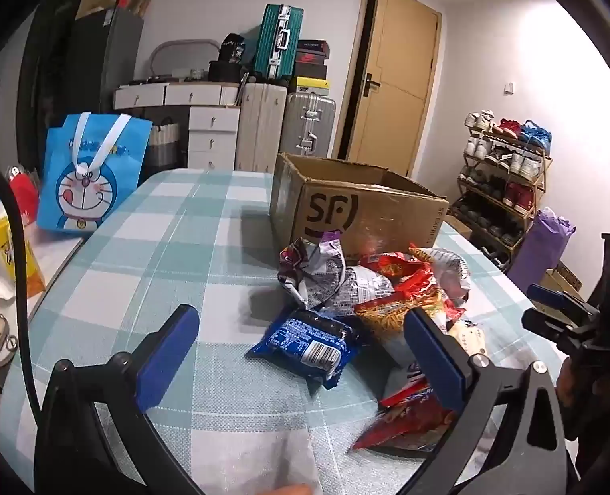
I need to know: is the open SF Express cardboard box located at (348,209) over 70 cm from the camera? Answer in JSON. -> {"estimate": false}
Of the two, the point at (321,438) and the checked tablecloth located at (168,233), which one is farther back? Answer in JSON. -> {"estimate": "checked tablecloth located at (168,233)"}
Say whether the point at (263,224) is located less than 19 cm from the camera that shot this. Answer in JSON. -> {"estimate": false}
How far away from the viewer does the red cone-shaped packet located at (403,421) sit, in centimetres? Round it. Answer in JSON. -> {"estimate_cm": 14}
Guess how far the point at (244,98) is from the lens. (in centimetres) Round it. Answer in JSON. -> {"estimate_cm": 179}
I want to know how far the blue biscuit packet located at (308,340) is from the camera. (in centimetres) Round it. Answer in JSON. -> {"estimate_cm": 20}
